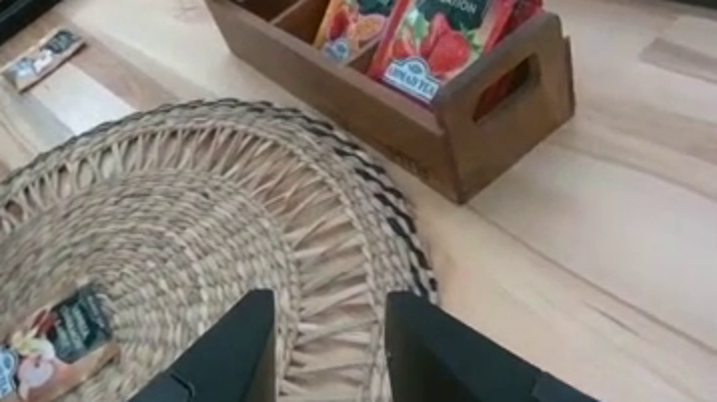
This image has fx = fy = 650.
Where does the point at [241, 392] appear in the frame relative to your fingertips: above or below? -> Below
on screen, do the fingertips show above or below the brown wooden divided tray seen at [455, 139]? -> Below
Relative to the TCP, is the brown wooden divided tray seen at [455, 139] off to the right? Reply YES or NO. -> YES
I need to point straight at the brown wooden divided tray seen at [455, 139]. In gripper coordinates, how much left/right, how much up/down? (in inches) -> Right 2.8 inches / down 0.8 inches
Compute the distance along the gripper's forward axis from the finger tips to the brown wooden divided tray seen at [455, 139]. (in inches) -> Roughly 7.1 inches
